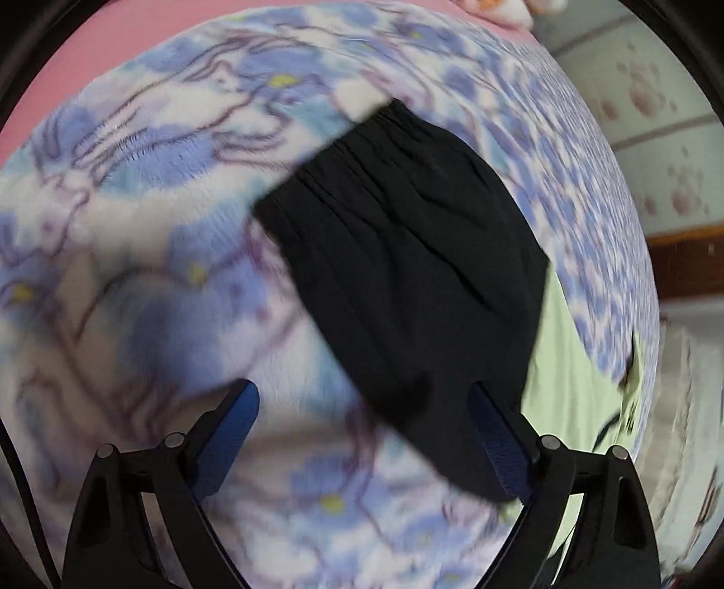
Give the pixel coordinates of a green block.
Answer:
Not found.
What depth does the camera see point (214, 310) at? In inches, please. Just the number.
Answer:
3.4
